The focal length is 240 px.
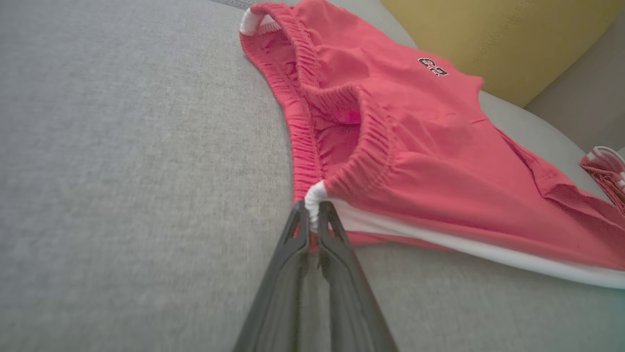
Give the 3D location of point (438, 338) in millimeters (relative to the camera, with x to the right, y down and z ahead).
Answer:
(60, 72, 110)

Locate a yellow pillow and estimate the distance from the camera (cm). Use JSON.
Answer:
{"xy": [493, 34], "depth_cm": 48.4}

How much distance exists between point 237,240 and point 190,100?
90 millimetres

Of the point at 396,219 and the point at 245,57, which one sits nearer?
the point at 396,219

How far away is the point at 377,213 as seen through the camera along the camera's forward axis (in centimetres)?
12.0

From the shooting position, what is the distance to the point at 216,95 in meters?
0.15

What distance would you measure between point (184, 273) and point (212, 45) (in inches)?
6.77

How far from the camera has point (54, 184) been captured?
0.293ft

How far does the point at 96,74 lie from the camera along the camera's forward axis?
12.8 cm

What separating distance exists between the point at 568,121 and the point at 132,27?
891 millimetres

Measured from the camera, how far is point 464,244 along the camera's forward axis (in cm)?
13.2

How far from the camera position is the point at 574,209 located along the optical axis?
20.0cm

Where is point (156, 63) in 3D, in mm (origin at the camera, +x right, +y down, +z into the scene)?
(-99, -78, 148)

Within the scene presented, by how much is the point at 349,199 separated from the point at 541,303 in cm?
15.0

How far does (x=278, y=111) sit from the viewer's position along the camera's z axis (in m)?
0.16

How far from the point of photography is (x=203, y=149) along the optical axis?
0.12 metres

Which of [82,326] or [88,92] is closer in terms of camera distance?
[82,326]

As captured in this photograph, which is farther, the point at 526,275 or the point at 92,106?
the point at 526,275
